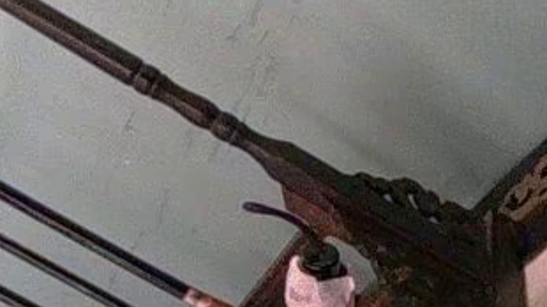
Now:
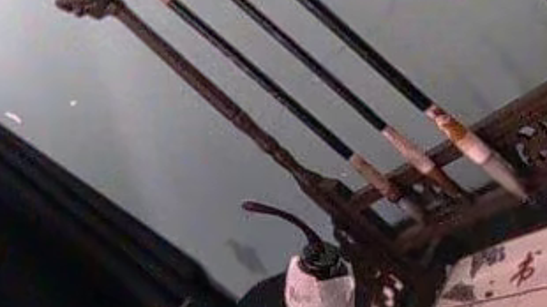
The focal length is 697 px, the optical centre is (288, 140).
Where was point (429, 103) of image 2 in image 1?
[186, 288]
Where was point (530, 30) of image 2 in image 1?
hidden
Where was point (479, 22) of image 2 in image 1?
[249, 192]
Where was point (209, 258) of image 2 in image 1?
out of view
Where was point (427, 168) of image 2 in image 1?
out of view
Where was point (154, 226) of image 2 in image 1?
out of view
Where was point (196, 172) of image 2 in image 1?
out of view
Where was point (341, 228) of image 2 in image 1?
out of view
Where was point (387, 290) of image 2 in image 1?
out of view
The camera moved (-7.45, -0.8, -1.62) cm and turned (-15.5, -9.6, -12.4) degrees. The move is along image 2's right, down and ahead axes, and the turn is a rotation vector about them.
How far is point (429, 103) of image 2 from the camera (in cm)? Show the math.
Same point in image 1: (186, 288)
Lens distortion: small
Corrected for the turn = (186, 288) rotated by (15.5, 9.6, 12.4) degrees = (296, 86)
Shift in x = 296 − 429 = -133 px
Pixels from centre = 296 − 288 = 8 px
Depth = (focal length × move right − pixels from centre × move ahead) / shift = (697 × (-7.45) − 8 × (-1.62)) / (-133) = (-5192.65 − (-12.96)) / (-133) = -5179.69 / (-133) = 38.9 cm
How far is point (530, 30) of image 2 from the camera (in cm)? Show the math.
Same point in image 1: hidden, so can't triangulate
Depth ≈ 47.7 cm
